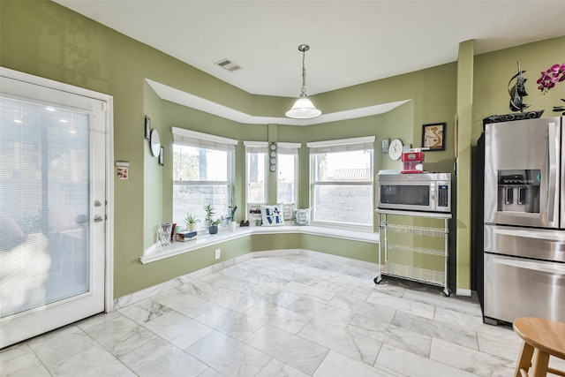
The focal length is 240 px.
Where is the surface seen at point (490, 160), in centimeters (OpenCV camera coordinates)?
(198, -27, 233)

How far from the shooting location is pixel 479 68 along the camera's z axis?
2916mm

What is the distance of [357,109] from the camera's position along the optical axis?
12.7ft

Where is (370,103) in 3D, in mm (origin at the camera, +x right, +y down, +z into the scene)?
(1329, -1282, 3699)

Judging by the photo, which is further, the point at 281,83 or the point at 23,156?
the point at 281,83

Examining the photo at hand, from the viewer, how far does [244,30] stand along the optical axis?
2502 millimetres

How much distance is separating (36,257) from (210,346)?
1.65 metres

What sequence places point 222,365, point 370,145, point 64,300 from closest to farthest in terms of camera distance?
point 222,365 < point 64,300 < point 370,145

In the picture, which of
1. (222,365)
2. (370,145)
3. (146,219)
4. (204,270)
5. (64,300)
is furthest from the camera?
(370,145)

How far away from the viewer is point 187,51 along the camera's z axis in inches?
115

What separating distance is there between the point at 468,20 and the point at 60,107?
3871mm

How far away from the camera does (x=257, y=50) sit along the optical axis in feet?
9.45

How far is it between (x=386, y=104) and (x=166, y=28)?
296cm

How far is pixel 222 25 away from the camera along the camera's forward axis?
7.96 feet

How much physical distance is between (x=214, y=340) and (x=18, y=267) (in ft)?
5.52

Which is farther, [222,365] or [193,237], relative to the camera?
[193,237]

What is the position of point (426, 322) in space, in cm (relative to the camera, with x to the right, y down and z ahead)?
(138, 128, 234)

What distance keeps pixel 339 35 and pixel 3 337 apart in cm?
397

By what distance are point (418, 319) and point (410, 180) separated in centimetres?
152

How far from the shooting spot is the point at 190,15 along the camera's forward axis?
2287 mm

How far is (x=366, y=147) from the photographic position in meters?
4.26

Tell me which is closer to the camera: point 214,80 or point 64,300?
point 64,300

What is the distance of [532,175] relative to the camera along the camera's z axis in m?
2.17
